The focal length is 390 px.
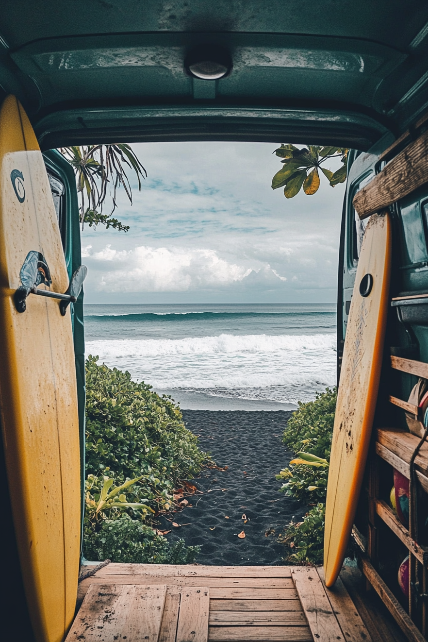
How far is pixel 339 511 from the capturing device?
7.02 feet

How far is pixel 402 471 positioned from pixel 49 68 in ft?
7.49

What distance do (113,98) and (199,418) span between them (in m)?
6.73

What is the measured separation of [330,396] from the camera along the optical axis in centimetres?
599

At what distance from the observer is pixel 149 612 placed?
2005 mm

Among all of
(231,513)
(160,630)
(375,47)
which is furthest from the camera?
(231,513)

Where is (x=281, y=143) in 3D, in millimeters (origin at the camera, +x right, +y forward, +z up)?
(387, 2252, 1016)

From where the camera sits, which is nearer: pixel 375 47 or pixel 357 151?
pixel 375 47

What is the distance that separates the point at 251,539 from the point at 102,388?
8.79ft

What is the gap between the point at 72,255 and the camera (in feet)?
8.29

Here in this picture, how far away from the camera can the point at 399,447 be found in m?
1.74

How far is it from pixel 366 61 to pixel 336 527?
7.48 ft

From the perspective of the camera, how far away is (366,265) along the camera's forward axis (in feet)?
7.35

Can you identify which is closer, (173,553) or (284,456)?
(173,553)

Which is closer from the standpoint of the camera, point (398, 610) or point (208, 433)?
point (398, 610)

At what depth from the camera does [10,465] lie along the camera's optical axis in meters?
1.41

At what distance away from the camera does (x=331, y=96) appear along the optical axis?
194 centimetres

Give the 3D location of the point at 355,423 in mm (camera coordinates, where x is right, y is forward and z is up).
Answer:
(759, 2101, -550)

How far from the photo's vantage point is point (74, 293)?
211 cm

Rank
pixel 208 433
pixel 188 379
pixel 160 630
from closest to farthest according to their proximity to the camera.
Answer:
pixel 160 630
pixel 208 433
pixel 188 379

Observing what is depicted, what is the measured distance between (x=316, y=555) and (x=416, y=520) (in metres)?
1.71

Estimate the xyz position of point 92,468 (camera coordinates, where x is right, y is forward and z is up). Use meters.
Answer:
(-1.24, 4.02, -1.52)

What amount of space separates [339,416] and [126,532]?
6.28ft
